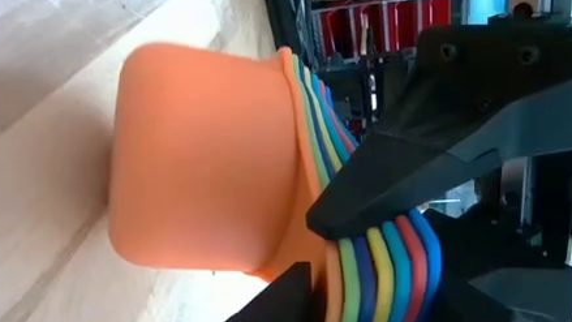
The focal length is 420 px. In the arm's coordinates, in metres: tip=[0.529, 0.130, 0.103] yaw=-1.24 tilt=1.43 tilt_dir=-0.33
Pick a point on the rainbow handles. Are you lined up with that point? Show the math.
Rainbow handles: at (373, 277)
Going straight down, the gripper lands at: (31, 303)
Offset right in the image ≈ -0.020 m (measured parallel to the ground, though from here the point appears right of the landing spot)
Offset up in the image ≈ -0.008 m (measured parallel to the ground, though from here the point appears above the landing spot)
Image right, in the arm's axes = (cos(yaw), sin(yaw)) = (cos(-1.24), sin(-1.24)) = (0.325, -0.946)
Image up, in the arm's axes = (-sin(yaw), cos(yaw)) = (0.946, 0.325)
Move = offset right × image right + offset up × image up = -0.020 × (0.325, -0.946) + (-0.008) × (0.946, 0.325) = (-0.014, 0.016) m
Goal = tip + move = (0.529, 0.130) + (-0.014, 0.016) = (0.515, 0.146) m
Distance to move = √((-0.014)² + 0.016²) = 0.021 m
Lined up (within 0.02 m)? 0.021 ≥ 0.02, so no
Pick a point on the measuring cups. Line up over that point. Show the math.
Measuring cups: at (203, 164)
Going straight down, the gripper lands at: (31, 303)
Offset right in the image ≈ -0.016 m (measured parallel to the ground, though from here the point appears right of the landing spot)
Offset up in the image ≈ 0.031 m
Image right, in the arm's axes = (cos(yaw), sin(yaw)) = (cos(-1.24), sin(-1.24)) = (0.325, -0.946)
Image up, in the arm's axes = (-sin(yaw), cos(yaw)) = (0.946, 0.325)
Move = offset right × image right + offset up × image up = -0.016 × (0.325, -0.946) + 0.031 × (0.946, 0.325) = (0.024, 0.025) m
Goal = tip + move = (0.529, 0.130) + (0.024, 0.025) = (0.553, 0.155) m
Distance to move = √(0.024² + 0.025²) = 0.035 m
Lined up already (within 0.02 m)? 0.035 ≥ 0.02, so no
